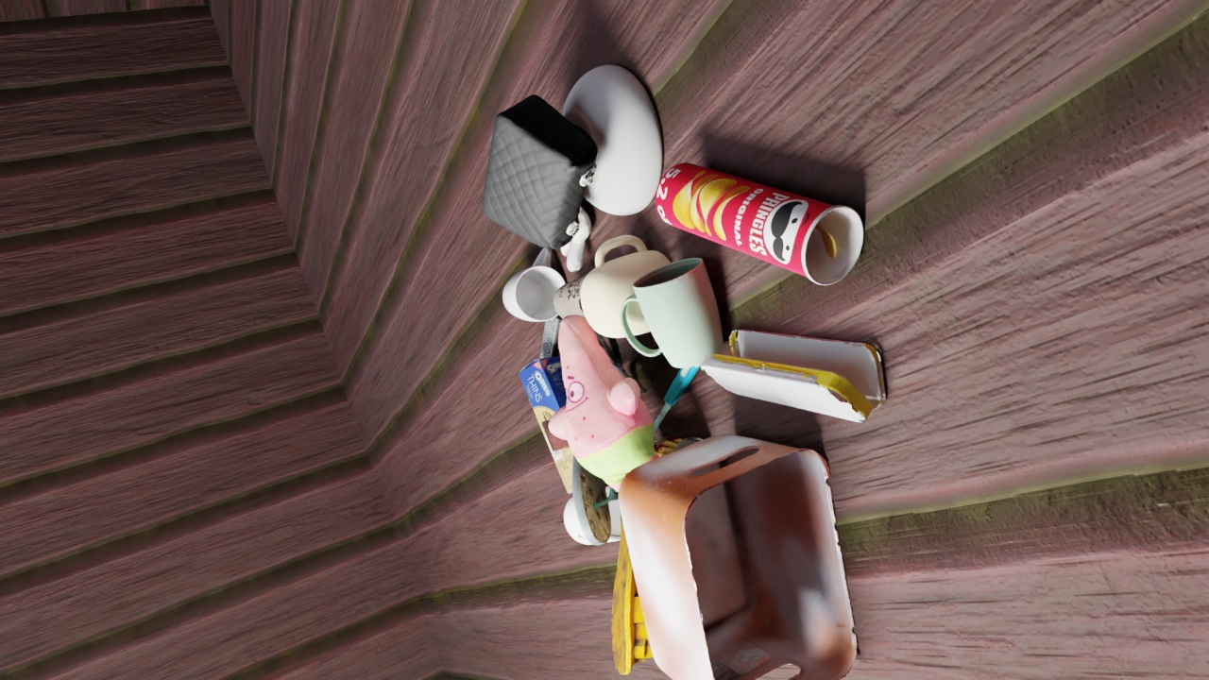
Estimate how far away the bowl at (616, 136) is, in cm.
102.5
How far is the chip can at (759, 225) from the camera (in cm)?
82.3
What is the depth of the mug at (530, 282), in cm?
129.3
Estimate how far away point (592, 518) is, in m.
1.249
